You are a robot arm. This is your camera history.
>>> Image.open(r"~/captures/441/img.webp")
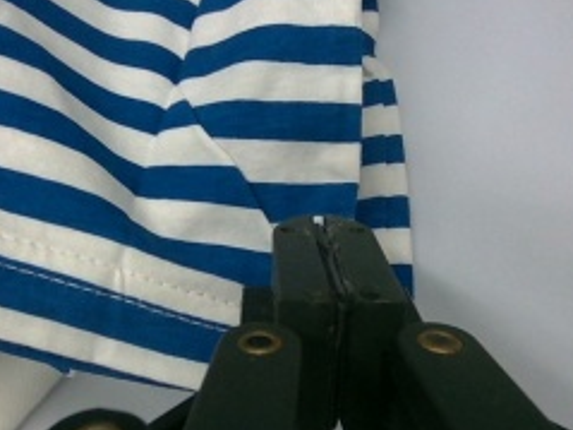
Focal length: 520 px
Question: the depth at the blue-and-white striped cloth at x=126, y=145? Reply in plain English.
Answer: The depth at the blue-and-white striped cloth at x=126, y=145 is 5.2 inches.

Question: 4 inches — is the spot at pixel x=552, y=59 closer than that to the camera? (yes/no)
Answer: No.

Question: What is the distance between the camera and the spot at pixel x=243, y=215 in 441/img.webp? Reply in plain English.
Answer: The camera's distance to the spot at pixel x=243, y=215 in 441/img.webp comes out to 4.6 inches.

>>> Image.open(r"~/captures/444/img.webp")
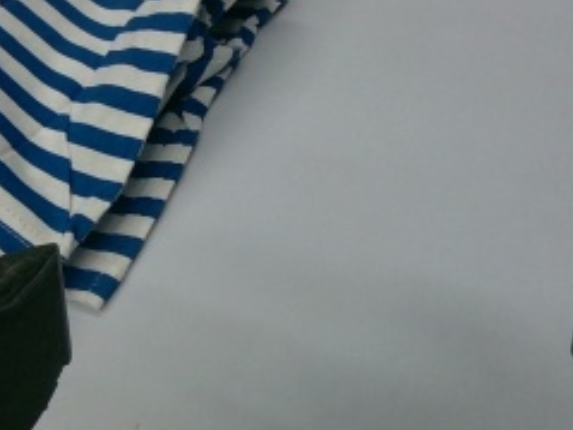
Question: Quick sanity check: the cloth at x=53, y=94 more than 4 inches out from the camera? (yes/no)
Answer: Yes.

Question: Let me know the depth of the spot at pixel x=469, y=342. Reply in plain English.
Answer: The spot at pixel x=469, y=342 is at a depth of 6.2 inches.

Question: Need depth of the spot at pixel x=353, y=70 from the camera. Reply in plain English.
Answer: The spot at pixel x=353, y=70 appears at a camera distance of 9.5 inches.

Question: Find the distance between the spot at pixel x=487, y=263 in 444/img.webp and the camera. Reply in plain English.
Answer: The camera's distance to the spot at pixel x=487, y=263 in 444/img.webp comes out to 6.8 inches.

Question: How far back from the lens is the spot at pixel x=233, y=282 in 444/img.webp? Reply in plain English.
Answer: The spot at pixel x=233, y=282 in 444/img.webp has a depth from the camera of 7.1 inches.

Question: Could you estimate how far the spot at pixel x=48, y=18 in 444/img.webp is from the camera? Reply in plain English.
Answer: The distance between the lens and the spot at pixel x=48, y=18 in 444/img.webp is 9.6 inches.

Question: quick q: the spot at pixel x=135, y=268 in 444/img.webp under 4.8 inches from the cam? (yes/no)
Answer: No.

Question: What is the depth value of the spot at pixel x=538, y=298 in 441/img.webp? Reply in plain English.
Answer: The camera sees the spot at pixel x=538, y=298 in 441/img.webp at a depth of 4.9 inches.

